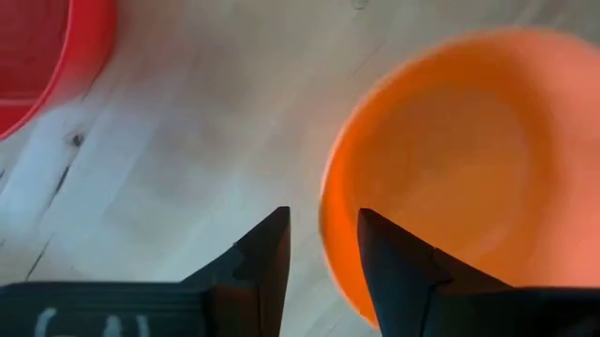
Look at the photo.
Work out how far the red mini bowl @ (37, 56) is from the camera's viewpoint. (in mm) 128
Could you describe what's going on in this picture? Two dark gripper fingers reach in from the bottom, on either side of the rim of a round orange container that looks like a bowl. Part of a red container shows in the upper left corner. Both sit on a pale, wood-look surface, and the picture is a bit blurry.
If I'm looking through this camera, how far away is the spot at pixel (84, 184)? (in mm) 145
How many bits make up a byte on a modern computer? Eight bits
Give me the depth of the spot at pixel (429, 289). (in mm) 60
Identify the one closer to the camera: the spot at pixel (273, 66) or the spot at pixel (463, 240). spot at pixel (273, 66)
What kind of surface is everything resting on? It's a pale, whitish-grey surface that looks like wooden planks with dark knots.
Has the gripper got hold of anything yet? Not clearly; its open jaws straddle an orange rim
